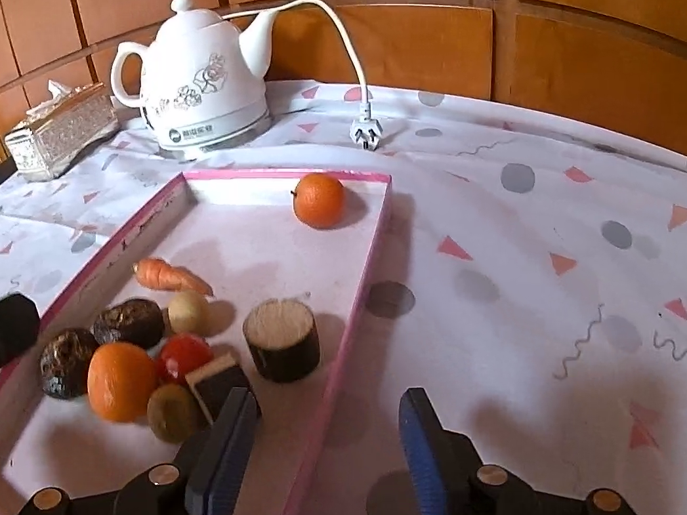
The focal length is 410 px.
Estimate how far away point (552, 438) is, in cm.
16.0
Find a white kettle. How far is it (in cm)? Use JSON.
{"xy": [201, 84], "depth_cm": 37.8}
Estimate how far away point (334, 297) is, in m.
0.235
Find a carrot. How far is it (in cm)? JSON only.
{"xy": [170, 276], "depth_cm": 24.5}
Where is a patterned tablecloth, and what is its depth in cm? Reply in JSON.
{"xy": [631, 324], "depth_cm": 20.5}
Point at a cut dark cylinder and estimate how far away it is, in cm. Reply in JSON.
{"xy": [281, 340], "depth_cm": 18.0}
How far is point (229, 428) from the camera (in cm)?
9.4
